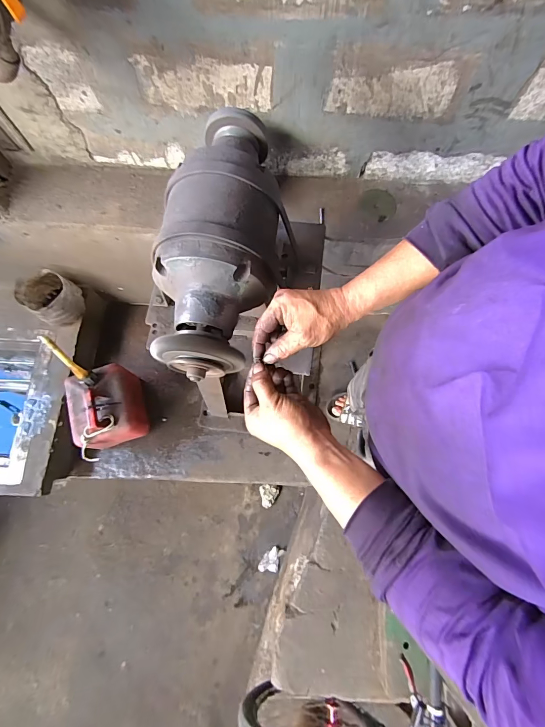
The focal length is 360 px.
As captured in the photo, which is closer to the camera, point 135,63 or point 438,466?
point 438,466

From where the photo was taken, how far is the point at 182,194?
0.452m

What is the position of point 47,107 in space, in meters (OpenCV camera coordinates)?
(-0.537, -0.613, 0.842)

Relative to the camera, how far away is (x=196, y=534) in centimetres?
197.7

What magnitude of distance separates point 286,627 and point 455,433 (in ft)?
3.974

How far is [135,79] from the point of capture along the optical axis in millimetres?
777

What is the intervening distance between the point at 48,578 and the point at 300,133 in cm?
236.7

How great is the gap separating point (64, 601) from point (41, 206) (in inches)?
76.69

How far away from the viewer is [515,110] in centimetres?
76.9

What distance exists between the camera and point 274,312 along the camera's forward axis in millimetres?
427

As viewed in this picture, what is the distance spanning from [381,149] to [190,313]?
771 mm

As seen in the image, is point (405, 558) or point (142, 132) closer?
point (405, 558)

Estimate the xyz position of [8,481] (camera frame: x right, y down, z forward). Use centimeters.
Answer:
(-85.3, 37.8, 118.7)

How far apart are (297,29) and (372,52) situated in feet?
0.508

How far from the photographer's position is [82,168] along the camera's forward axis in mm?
1014

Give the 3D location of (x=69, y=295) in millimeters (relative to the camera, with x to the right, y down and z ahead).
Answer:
(-698, -238, 1235)

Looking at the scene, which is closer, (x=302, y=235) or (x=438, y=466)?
(x=438, y=466)

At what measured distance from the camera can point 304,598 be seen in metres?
1.195

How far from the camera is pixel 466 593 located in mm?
292

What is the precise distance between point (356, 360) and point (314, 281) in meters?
0.777

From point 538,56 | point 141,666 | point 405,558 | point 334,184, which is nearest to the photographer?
point 405,558

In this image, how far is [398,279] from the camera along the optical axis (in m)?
0.407

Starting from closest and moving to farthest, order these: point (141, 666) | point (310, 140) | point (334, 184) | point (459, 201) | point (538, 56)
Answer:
1. point (459, 201)
2. point (538, 56)
3. point (310, 140)
4. point (334, 184)
5. point (141, 666)
